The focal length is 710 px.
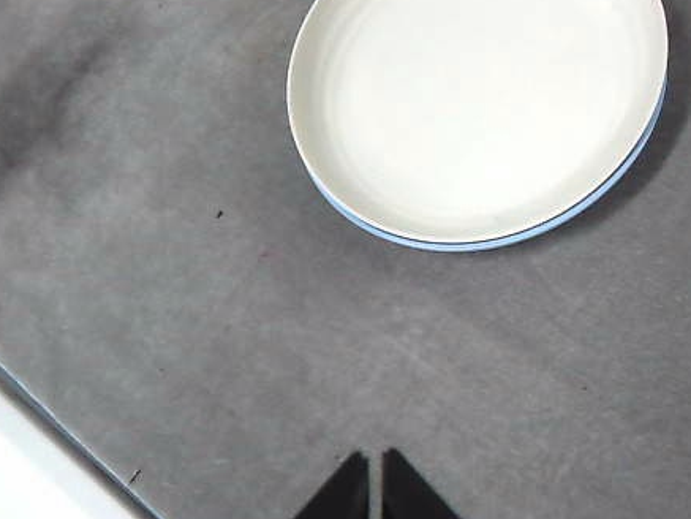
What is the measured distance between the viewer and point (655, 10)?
14.15 inches

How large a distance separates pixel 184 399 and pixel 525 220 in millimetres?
208

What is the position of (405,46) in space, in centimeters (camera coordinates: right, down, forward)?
(3.6, -12.6, 43.1)

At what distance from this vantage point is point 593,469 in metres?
0.317

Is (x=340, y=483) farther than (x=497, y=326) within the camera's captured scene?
No

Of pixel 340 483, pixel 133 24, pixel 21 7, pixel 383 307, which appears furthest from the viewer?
pixel 21 7

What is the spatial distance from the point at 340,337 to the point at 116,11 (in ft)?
1.017

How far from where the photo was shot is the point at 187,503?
1.213 feet

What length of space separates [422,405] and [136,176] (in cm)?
24.2

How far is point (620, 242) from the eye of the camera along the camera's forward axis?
1.161 feet

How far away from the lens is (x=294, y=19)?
1.573 feet

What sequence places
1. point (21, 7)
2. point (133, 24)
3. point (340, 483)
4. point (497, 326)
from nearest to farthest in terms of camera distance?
1. point (340, 483)
2. point (497, 326)
3. point (133, 24)
4. point (21, 7)

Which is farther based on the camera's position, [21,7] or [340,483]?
[21,7]

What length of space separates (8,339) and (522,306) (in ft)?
1.019

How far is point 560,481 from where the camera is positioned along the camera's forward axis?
319mm

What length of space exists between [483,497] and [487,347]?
7.3cm

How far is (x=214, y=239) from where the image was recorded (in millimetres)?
431

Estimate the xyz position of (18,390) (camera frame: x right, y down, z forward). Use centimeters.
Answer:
(-19.6, 7.9, 43.4)

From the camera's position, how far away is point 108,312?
43.2 cm

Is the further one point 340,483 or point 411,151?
point 411,151

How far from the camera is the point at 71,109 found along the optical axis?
50.6 centimetres

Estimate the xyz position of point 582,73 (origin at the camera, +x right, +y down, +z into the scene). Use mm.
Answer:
(127, -100, 386)

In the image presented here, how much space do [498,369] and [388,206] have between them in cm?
10.6
